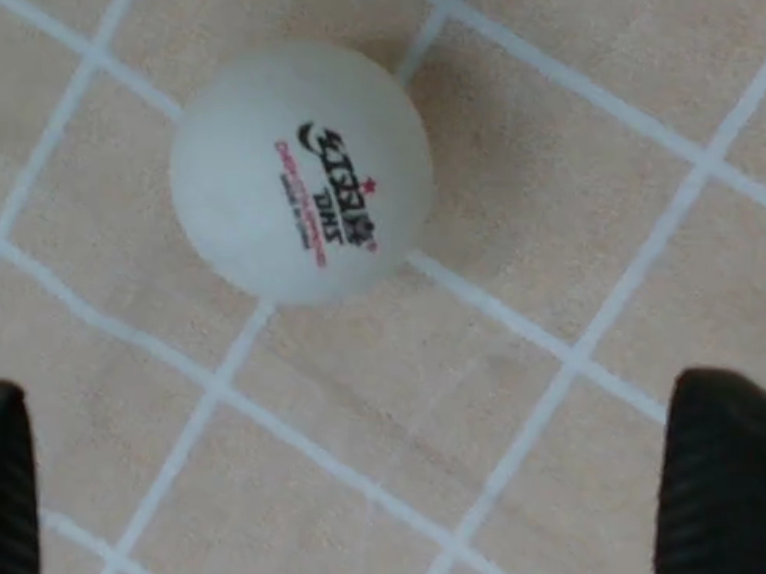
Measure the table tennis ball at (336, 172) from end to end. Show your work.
Actual size ≈ 3.8 cm
Edges: (170, 172), (430, 172)
Size in the image = 430 − 170 = 260 px
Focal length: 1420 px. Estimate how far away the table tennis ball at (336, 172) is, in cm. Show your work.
Depth = focal length × actual size / size in the image = 1420 × 3.8 / 260 = 20.8 cm
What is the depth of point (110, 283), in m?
0.251
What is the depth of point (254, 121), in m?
0.203
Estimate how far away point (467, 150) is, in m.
0.234
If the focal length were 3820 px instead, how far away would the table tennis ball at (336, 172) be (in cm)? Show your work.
Depth = focal length × actual size / size in the image = 3820 × 3.8 / 260 = 55.8 cm
